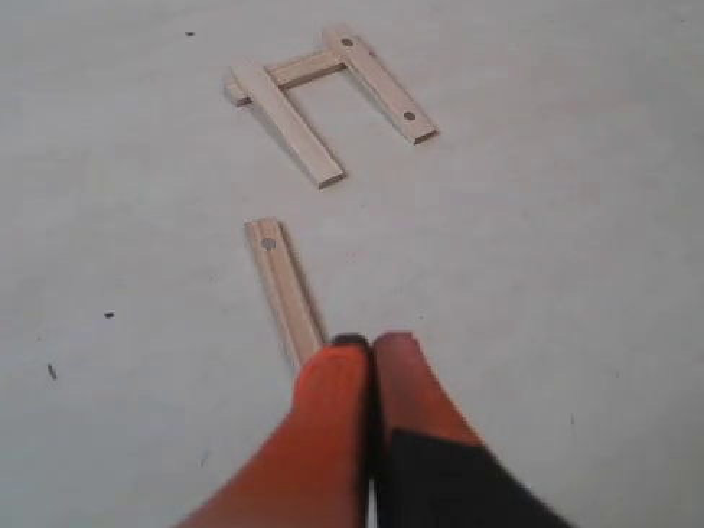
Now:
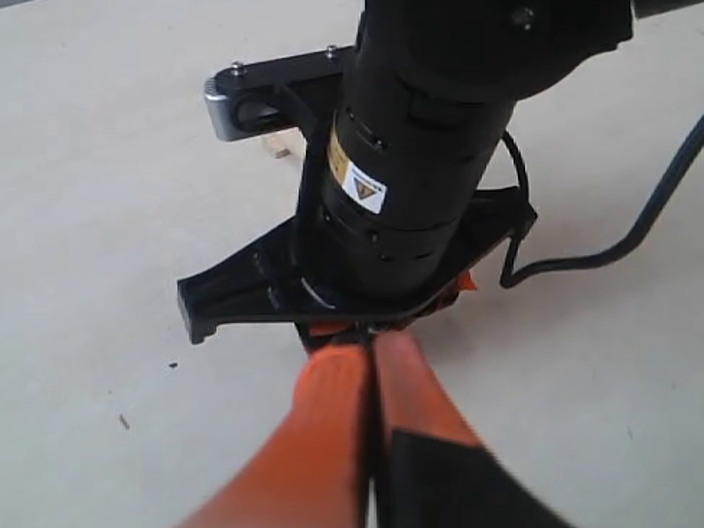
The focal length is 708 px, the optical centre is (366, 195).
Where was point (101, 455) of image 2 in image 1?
[23, 403]
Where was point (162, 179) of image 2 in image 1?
[111, 117]
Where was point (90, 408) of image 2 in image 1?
[14, 354]
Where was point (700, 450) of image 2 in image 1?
[638, 441]
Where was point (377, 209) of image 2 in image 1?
moved
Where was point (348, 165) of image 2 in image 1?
moved
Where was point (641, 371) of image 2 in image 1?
[588, 357]
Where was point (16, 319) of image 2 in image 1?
out of view
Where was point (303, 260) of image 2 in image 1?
moved
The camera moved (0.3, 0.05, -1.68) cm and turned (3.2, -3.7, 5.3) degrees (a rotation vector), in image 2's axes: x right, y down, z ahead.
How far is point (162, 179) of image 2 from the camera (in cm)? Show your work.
In image 1: (111, 117)
Lens distortion: small
With the camera's turn undone = (111, 117) rotated by (-3.2, 3.7, -5.3) degrees = (158, 179)
Parallax in x = 158 - 162 = -4 px, too small to triangulate
Estimated depth ≈ 46.2 cm
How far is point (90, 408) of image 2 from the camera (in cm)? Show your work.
In image 1: (14, 354)
Lens distortion: small
With the camera's turn undone = (14, 354) rotated by (-3.2, 3.7, -5.3) degrees = (82, 420)
Parallax in y = 420 - 408 = 12 px
Pixels from centre = 420 - 195 = 225 px
Depth = (focal length * move down - pixels from centre * move ahead) / parallax = (708 * 0.05 - 225 * (-1.68)) / 12 = (35.4 - (-378)) / 12 = 413.4 / 12 = 34.4 cm
